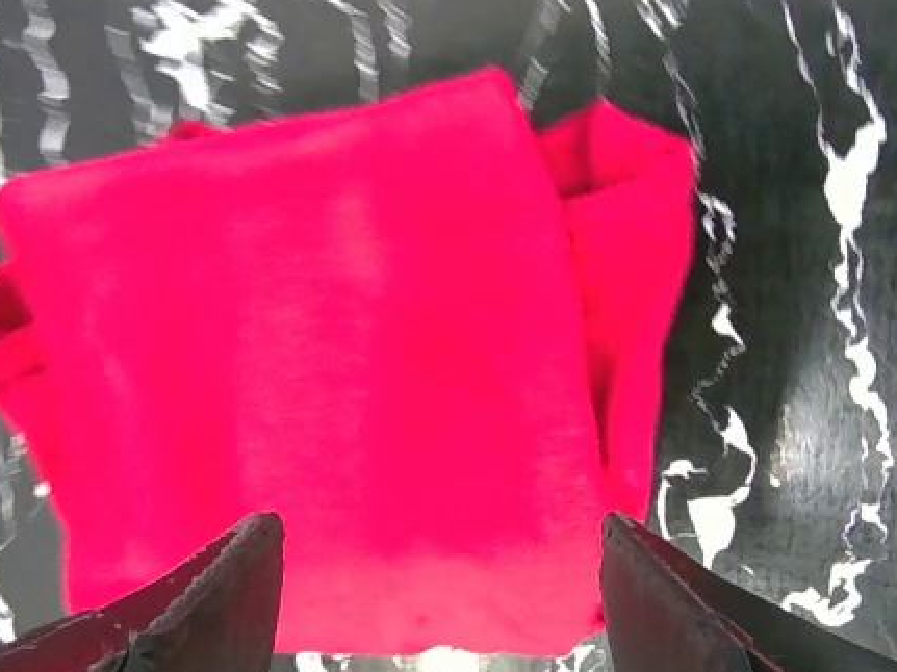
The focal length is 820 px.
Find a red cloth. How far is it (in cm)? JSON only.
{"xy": [375, 325], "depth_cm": 24.9}
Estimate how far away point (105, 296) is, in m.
0.273
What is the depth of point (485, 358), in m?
0.242
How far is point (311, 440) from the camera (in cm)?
26.0
